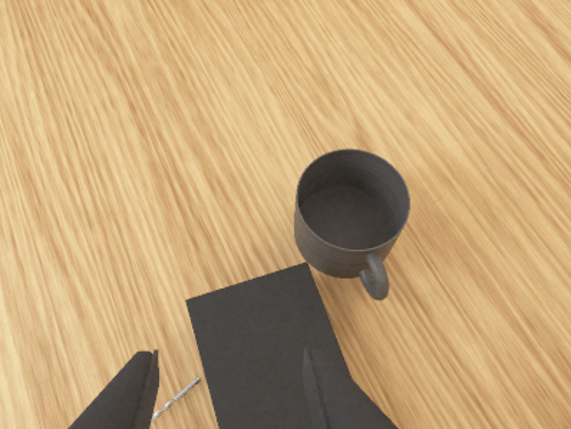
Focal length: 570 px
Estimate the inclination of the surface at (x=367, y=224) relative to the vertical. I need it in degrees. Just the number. 90
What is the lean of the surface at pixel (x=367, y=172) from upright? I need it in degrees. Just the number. 0
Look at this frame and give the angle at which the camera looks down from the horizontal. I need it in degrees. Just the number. 67
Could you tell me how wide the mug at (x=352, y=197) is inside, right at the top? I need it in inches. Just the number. 3.2
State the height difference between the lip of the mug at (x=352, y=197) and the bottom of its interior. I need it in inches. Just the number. 2.4
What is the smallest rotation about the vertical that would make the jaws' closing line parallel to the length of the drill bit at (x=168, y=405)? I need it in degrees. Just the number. 39
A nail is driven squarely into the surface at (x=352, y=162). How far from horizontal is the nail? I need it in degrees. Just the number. 0
